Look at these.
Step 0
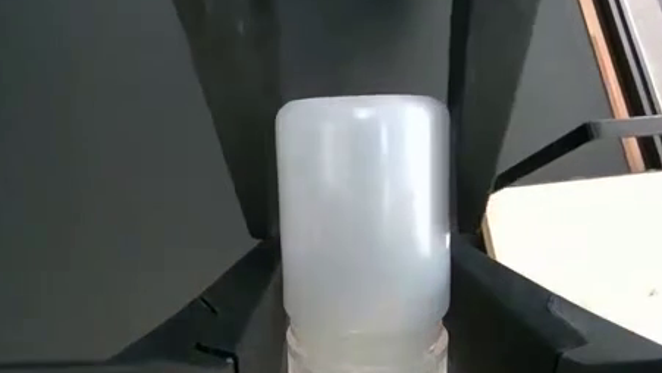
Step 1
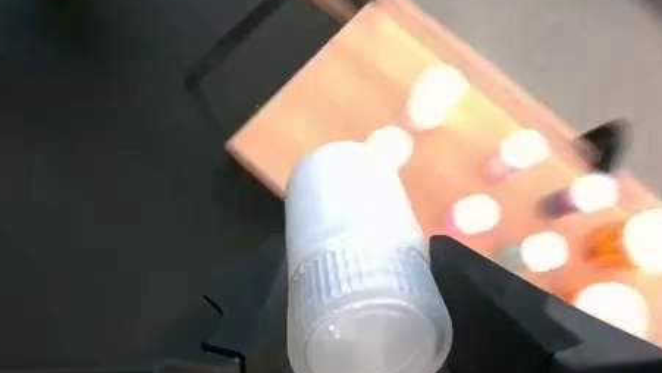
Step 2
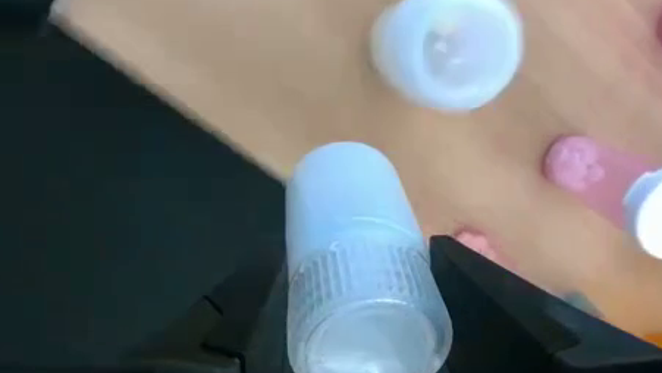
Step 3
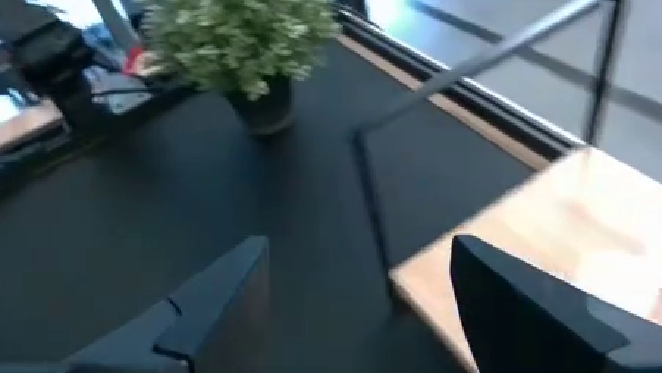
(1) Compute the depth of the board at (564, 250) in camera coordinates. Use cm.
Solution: 32.2 cm
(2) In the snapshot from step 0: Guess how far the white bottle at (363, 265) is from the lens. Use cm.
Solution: 8.0 cm
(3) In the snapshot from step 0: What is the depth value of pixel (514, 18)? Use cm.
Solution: 8.0 cm
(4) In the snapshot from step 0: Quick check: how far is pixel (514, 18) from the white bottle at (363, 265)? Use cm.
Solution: 4.9 cm
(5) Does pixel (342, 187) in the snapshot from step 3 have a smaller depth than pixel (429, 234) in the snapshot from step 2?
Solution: no
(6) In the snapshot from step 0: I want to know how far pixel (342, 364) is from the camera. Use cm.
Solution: 8.3 cm
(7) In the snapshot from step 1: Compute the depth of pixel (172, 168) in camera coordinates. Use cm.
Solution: 45.5 cm
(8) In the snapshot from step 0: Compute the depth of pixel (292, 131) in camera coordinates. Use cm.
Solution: 8.5 cm
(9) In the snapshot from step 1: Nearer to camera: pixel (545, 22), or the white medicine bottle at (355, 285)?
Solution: the white medicine bottle at (355, 285)
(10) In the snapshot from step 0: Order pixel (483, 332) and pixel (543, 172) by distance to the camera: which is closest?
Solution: pixel (483, 332)
